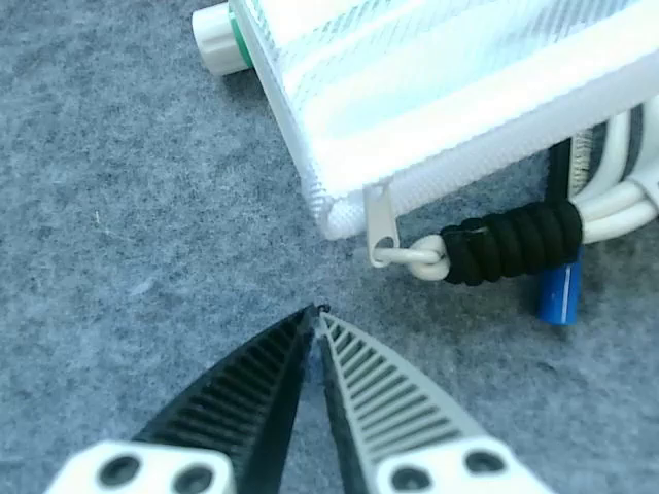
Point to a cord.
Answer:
(510, 244)

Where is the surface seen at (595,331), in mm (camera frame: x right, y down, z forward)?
(70, 23, 123)

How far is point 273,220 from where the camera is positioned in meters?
0.145

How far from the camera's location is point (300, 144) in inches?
3.98

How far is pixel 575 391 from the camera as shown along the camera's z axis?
123 millimetres

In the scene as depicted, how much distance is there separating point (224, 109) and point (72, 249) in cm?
7.0

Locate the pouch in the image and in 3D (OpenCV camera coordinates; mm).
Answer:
(412, 93), at (18, -33, 99)

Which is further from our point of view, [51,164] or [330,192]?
[51,164]

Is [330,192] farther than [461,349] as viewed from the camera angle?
No

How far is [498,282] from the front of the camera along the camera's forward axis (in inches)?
5.09

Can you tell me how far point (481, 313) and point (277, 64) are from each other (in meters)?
0.084

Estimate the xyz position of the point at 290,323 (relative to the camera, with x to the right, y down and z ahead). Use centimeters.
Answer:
(-1.0, 2.1, 12.6)

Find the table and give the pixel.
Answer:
(125,206)

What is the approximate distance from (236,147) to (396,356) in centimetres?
8.4

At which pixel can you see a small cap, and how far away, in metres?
[558,294], 0.119 metres

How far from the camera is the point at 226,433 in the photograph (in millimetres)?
86

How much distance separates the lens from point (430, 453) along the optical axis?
0.076 metres

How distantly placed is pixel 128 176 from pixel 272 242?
5.6 cm

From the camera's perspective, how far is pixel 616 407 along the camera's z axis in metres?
0.120

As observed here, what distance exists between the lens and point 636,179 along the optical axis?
4.27 inches

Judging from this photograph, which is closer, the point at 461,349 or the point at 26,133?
the point at 461,349
